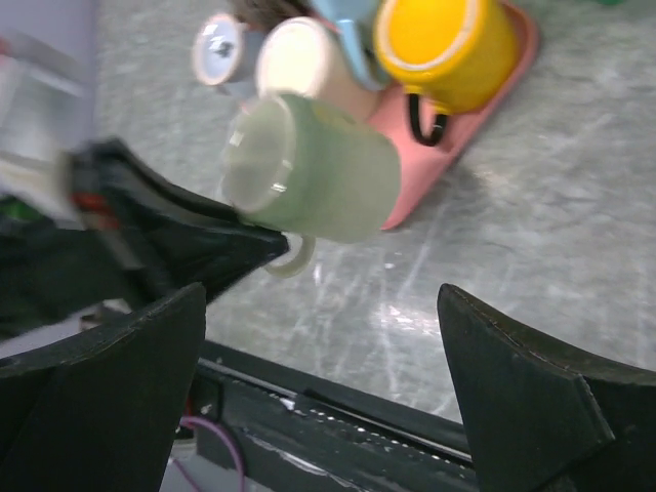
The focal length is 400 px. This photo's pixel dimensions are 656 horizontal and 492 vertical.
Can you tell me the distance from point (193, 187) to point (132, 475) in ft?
1.657

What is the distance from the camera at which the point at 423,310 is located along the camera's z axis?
376 millimetres

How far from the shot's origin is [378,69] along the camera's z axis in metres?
0.353

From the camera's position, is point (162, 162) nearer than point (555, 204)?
No

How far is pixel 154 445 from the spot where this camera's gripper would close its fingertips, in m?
0.070

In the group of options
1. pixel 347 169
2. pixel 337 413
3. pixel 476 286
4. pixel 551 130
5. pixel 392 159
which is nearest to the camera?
pixel 347 169

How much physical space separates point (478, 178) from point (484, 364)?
272 millimetres

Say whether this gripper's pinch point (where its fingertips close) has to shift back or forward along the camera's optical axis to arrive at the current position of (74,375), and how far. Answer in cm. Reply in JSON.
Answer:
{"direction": "back", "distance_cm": 7.4}

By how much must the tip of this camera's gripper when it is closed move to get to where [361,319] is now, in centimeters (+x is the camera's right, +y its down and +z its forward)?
(3.2, 5.9, 26.6)

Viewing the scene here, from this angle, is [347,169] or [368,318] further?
[368,318]

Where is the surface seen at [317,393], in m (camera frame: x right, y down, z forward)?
(-0.021, 0.168, 0.454)

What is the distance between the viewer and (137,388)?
9.8cm

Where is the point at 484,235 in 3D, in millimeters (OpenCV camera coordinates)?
(127, -7, 344)

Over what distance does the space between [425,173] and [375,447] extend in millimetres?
277

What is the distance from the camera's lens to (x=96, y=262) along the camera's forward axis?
206 mm

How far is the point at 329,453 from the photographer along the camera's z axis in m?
0.439

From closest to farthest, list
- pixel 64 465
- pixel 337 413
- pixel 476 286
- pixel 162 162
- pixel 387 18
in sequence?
pixel 64 465 → pixel 387 18 → pixel 476 286 → pixel 337 413 → pixel 162 162

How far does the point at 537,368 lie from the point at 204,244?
0.206 m

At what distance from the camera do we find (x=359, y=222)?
26.5 cm

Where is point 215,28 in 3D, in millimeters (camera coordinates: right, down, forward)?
(-115, -207, 384)

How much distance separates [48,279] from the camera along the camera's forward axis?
0.665ft

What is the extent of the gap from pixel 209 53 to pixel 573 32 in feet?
1.044

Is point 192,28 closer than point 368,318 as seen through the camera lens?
No

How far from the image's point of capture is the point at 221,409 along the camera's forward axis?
535 millimetres

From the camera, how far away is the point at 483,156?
342 mm

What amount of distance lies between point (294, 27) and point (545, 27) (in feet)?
0.666

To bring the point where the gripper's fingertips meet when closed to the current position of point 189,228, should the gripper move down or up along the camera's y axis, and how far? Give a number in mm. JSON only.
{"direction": "up", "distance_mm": 28}
